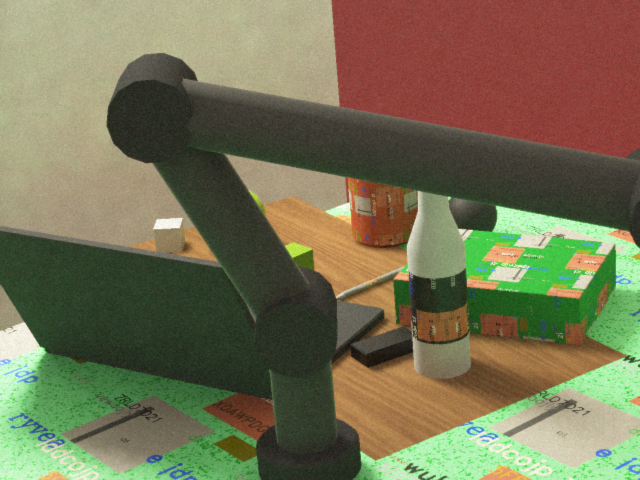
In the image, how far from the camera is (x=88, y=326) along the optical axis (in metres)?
1.747

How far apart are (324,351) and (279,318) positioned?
0.052 meters

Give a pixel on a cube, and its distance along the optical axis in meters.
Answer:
(169, 235), 2.073 meters

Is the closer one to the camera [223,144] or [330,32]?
[223,144]

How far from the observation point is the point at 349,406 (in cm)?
166.5

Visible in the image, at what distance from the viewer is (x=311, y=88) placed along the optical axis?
2414 millimetres

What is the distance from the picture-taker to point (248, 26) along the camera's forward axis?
2312 millimetres

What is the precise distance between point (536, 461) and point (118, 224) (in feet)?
2.951

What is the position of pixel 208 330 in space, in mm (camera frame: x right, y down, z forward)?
(-112, 91, 1640)

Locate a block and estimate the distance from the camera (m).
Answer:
(383,347), 1.744 m

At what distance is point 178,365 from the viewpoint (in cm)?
172.4

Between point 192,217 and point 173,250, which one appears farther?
point 173,250

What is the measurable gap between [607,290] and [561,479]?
0.388 m

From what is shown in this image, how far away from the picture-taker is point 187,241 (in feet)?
6.930

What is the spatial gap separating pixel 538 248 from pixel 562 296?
0.435ft

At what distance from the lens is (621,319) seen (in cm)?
180.1

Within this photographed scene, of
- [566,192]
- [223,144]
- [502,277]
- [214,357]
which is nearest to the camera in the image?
[566,192]

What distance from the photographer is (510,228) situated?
206.7 centimetres

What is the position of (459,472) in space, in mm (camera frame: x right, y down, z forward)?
(131, 218, 1529)
